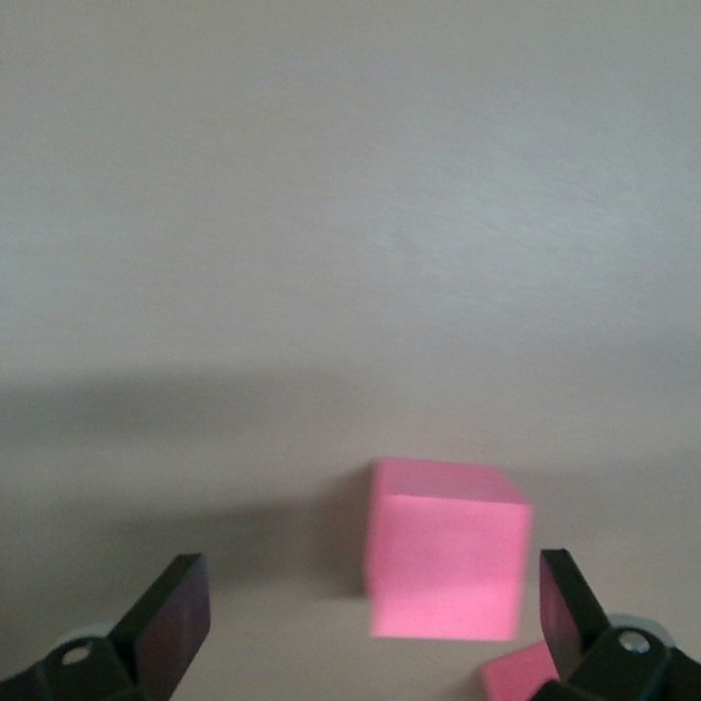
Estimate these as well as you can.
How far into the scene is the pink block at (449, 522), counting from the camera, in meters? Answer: 0.224 m
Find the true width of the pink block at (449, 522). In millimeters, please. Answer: 64 mm
